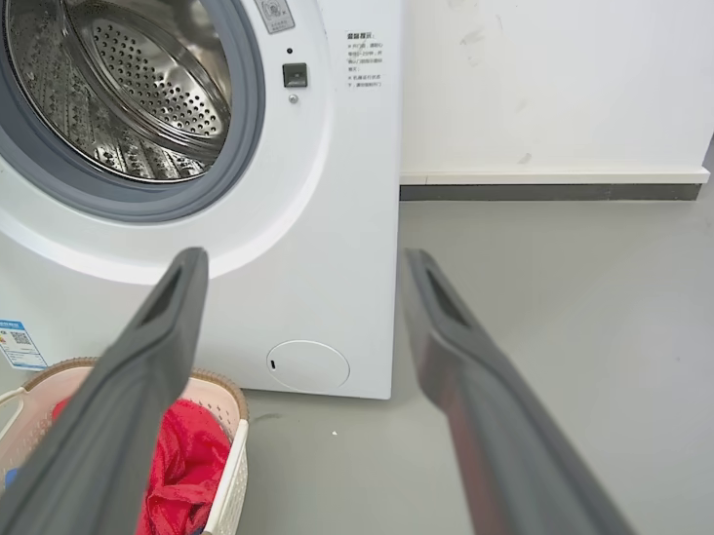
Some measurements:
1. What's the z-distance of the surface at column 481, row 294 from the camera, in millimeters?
915 millimeters from the camera.
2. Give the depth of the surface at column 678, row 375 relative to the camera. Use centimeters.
The depth is 76.7 centimeters.
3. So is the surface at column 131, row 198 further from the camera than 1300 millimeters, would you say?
no
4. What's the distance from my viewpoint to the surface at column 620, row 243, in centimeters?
It's about 102.1 centimeters away.
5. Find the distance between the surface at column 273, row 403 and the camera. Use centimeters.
Estimated at 72.1 centimeters.
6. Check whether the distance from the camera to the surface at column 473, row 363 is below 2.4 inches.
no
